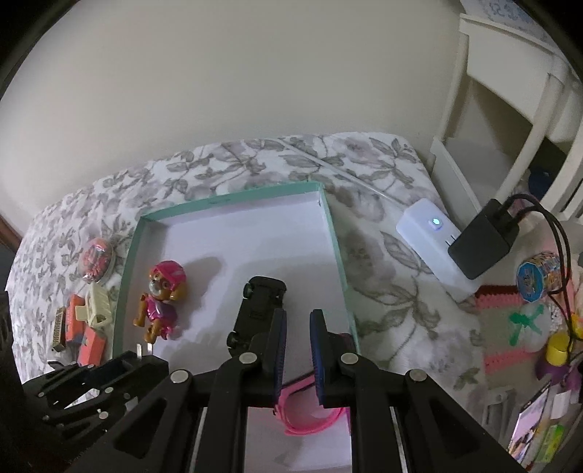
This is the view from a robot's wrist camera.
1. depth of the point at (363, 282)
211 millimetres
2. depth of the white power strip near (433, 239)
196 millimetres
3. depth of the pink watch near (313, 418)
150 millimetres
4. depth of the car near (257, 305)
178 millimetres
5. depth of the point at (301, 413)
153 millimetres
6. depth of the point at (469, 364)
156 millimetres
